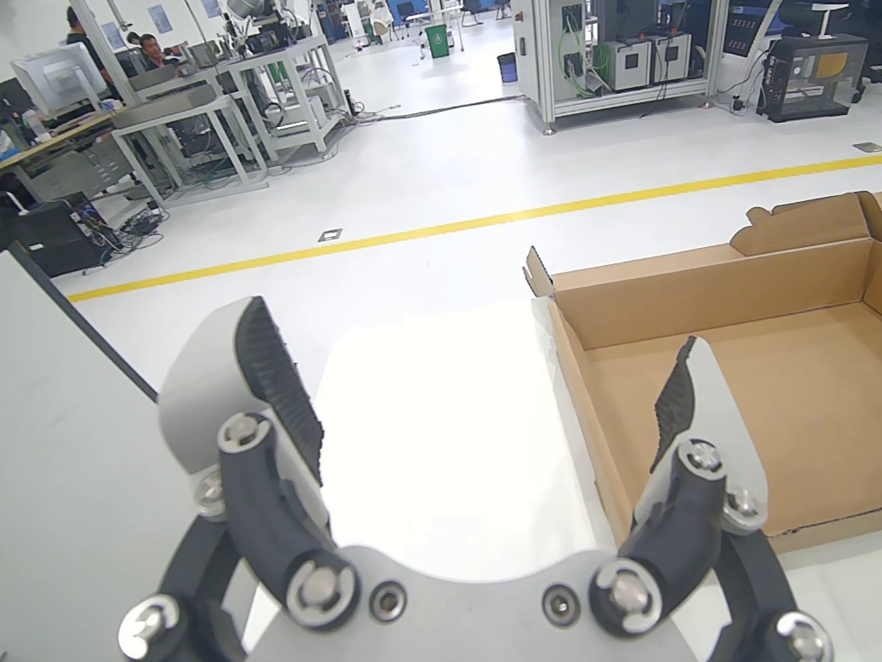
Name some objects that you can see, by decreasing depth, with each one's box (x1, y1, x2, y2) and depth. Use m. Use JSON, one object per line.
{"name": "green trash bin", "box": [425, 24, 450, 59], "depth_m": 5.572}
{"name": "blue trash bin", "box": [497, 53, 518, 83], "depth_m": 3.978}
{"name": "white computer monitor", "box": [12, 43, 106, 116], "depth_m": 2.817}
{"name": "black computer tower", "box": [8, 200, 108, 277], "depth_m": 2.402}
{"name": "black computer tower", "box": [759, 34, 868, 123], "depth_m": 2.346}

